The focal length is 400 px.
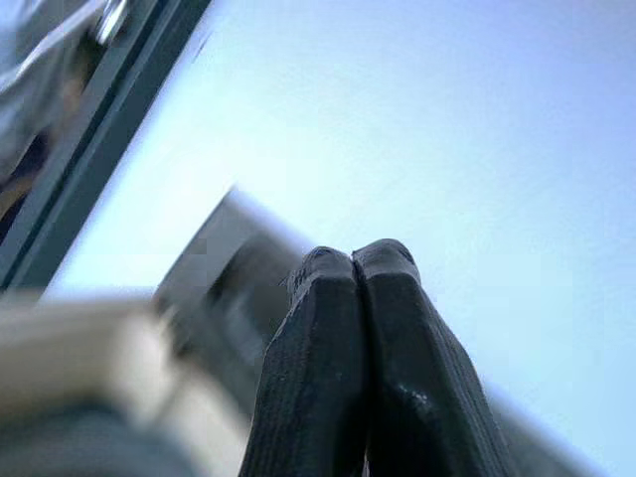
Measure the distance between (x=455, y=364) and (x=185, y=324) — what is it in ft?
1.299

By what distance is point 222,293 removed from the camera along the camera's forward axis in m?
0.406

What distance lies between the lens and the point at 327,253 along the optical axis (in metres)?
0.101

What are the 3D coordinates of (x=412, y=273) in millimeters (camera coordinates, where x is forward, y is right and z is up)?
(80, 19, -8)

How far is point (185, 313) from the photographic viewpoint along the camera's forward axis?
0.419 meters

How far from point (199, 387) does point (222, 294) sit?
95 mm

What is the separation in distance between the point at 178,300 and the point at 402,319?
1.309 ft

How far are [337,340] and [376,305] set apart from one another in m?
0.010

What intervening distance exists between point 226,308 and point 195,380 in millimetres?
79

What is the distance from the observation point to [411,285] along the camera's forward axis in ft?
0.239

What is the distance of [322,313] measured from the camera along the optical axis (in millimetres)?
66

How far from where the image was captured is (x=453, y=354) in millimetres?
63

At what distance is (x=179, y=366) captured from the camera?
402 millimetres

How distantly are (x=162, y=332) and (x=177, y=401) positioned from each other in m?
0.071

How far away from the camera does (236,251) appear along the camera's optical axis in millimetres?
411

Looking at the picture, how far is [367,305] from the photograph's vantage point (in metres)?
0.071

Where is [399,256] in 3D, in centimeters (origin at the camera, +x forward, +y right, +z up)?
(8.7, 1.8, -0.5)

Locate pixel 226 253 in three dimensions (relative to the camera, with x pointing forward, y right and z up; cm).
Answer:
(41.4, -9.4, -2.1)
